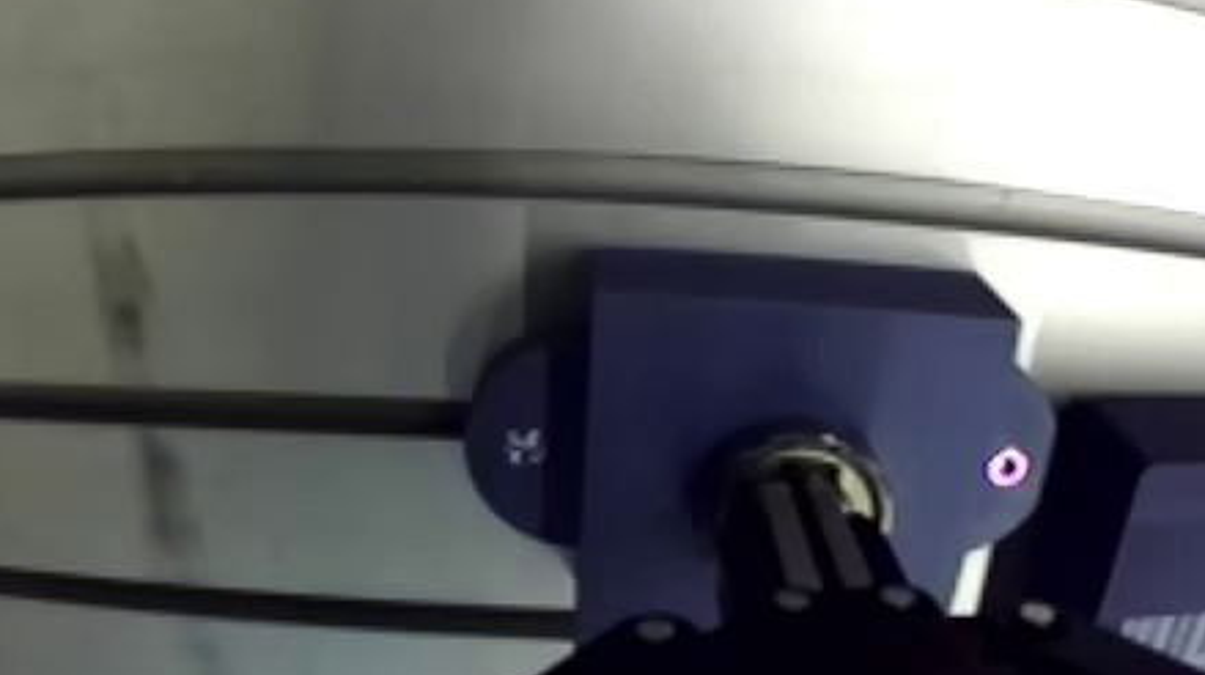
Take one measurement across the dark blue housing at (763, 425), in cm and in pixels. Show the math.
Physical size ≈ 11.3 cm
Edge pixels: (465, 457), (1043, 395)
Apparent size = √((1043 - 465)² + (457 - 395)²) = 581 px
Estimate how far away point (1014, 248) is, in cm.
19.2
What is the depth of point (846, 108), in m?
0.179
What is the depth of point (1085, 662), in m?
0.119
